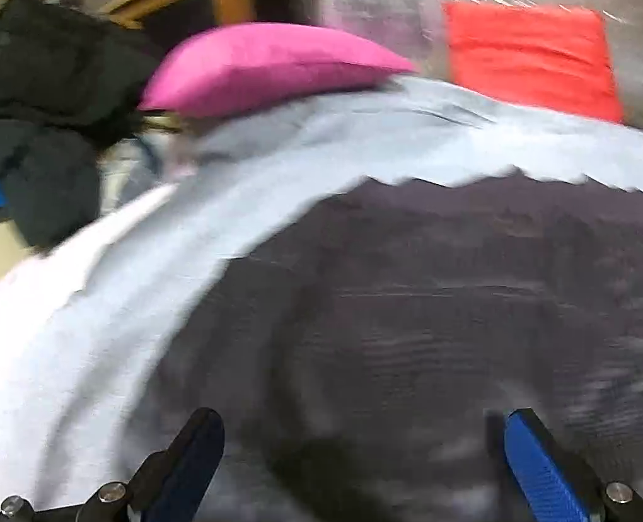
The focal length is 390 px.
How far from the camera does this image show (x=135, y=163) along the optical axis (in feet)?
1.91

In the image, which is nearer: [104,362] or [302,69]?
[104,362]

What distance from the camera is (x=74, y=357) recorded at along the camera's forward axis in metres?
0.28

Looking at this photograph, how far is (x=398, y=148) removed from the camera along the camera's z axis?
1.695 feet

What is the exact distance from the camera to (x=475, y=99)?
2.033 feet

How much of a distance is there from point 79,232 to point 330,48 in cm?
46.1

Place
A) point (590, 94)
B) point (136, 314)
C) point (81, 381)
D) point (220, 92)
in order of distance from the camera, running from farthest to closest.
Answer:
point (590, 94), point (220, 92), point (136, 314), point (81, 381)

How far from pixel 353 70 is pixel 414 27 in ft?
1.52

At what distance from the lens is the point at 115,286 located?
36.3cm

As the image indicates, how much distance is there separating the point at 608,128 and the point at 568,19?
1.066 feet

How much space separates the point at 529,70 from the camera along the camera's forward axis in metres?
0.67

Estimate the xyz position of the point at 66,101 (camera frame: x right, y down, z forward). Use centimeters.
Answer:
(-39.7, -25.7, 47.3)

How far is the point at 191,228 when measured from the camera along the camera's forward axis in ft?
1.39

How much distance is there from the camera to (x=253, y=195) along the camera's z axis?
18.19 inches

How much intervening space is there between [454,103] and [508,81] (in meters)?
0.21

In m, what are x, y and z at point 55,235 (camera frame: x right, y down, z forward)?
(-0.390, -0.049, 0.474)

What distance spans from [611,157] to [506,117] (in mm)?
208

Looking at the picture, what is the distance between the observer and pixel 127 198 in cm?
55.7

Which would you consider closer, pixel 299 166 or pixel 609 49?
pixel 299 166

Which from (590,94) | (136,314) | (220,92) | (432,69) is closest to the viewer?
(136,314)

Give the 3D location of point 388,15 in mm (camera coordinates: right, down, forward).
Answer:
(149, -625, 834)

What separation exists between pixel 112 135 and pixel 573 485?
2.328ft

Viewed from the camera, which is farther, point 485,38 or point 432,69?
point 432,69
